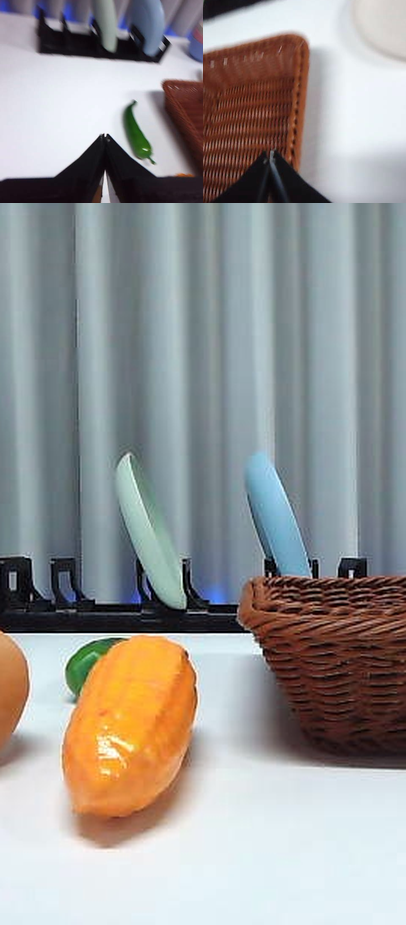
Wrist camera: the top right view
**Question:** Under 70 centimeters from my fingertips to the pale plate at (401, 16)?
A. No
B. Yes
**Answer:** B

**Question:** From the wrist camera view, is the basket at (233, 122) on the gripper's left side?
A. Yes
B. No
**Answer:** A

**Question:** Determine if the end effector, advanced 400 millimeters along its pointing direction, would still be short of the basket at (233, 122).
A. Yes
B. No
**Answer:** B

